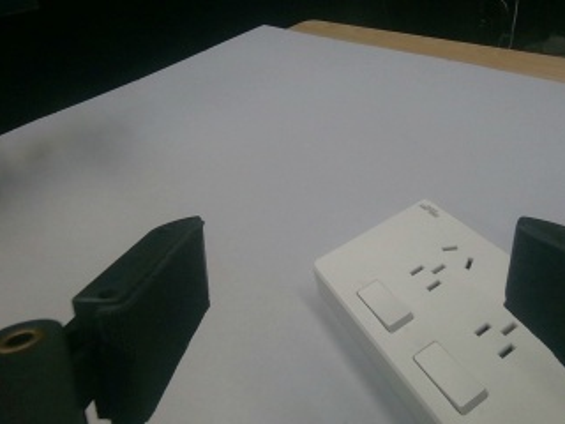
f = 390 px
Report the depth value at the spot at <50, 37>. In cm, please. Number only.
59.0

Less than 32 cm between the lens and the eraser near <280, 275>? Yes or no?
Not visible.

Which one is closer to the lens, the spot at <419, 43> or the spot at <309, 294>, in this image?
spot at <309, 294>

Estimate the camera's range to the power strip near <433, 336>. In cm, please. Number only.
17.0

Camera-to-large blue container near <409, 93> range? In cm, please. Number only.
Not in frame.

